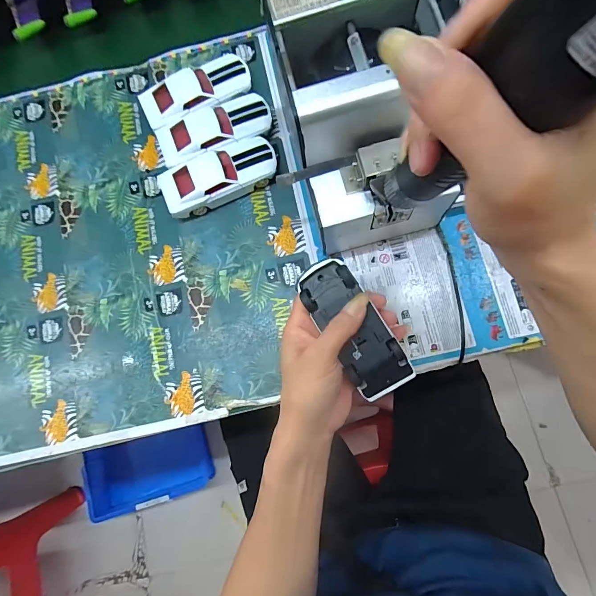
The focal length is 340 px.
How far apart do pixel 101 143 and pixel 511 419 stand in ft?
4.100

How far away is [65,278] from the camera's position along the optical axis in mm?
399

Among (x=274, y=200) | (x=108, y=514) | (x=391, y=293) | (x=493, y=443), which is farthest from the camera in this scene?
(x=108, y=514)

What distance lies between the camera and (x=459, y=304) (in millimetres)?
340

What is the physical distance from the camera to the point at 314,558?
31.2cm

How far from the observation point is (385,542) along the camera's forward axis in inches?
15.98

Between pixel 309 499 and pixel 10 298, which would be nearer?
pixel 309 499

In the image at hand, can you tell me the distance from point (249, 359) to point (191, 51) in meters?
0.394

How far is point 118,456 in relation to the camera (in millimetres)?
1074

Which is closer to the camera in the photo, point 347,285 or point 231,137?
point 347,285

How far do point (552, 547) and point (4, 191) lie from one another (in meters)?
1.492

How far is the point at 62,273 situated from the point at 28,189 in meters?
0.122

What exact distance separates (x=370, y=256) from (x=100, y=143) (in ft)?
1.180

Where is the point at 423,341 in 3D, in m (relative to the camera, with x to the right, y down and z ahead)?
(0.128, 0.045, 0.339)

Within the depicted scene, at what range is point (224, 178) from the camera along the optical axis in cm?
36.2

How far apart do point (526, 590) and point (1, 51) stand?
91.9 cm

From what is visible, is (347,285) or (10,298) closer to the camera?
(347,285)

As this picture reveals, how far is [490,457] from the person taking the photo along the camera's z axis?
45.5 cm

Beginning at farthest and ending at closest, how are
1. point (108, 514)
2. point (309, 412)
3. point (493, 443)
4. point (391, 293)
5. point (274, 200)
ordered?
point (108, 514)
point (493, 443)
point (274, 200)
point (391, 293)
point (309, 412)

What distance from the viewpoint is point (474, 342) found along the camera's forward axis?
0.335 m

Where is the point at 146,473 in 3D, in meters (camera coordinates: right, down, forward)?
(-0.484, 0.565, 1.082)

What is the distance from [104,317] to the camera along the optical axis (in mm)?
387

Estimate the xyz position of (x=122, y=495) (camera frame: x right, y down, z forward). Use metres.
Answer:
(-0.553, 0.622, 1.061)
